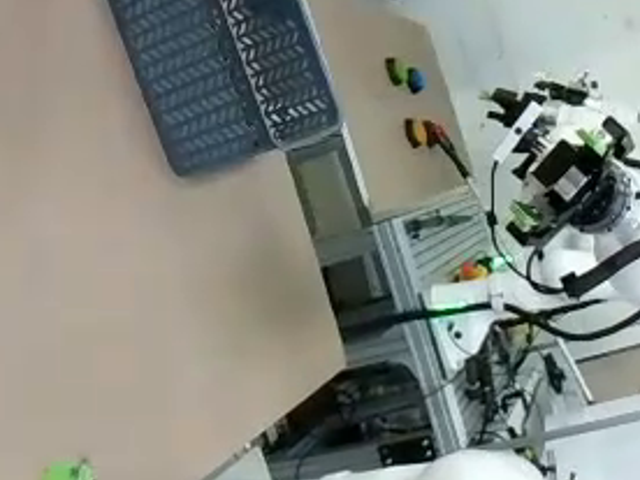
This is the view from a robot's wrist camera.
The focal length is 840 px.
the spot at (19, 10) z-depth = 72.8 centimetres
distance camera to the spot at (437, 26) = 354.8 centimetres
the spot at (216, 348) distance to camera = 87.1 centimetres
